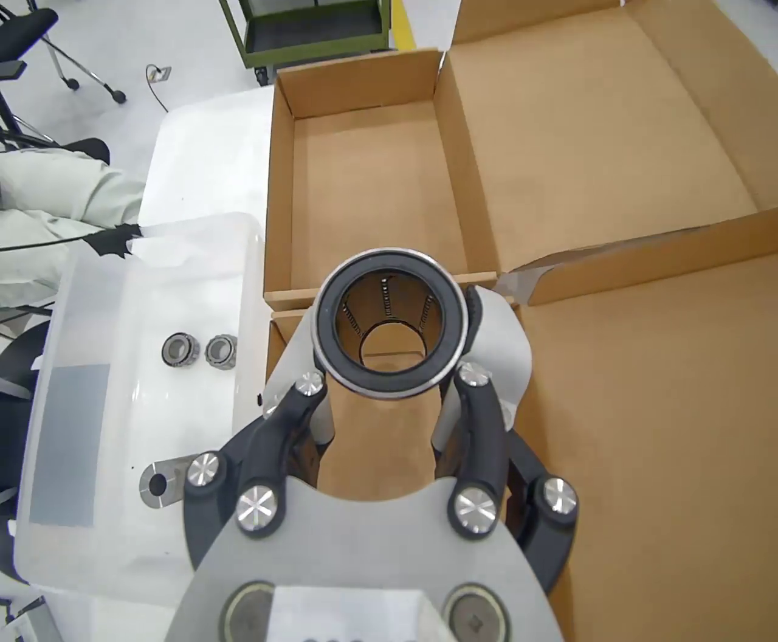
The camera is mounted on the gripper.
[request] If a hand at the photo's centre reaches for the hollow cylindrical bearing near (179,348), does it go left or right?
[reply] left
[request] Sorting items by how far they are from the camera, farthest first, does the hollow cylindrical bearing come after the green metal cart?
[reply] yes
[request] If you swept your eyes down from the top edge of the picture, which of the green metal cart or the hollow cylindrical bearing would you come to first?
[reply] the green metal cart
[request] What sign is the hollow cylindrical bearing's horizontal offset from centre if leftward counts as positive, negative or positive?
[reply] positive
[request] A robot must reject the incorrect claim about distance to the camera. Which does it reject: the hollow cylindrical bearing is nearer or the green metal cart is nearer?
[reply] the green metal cart is nearer
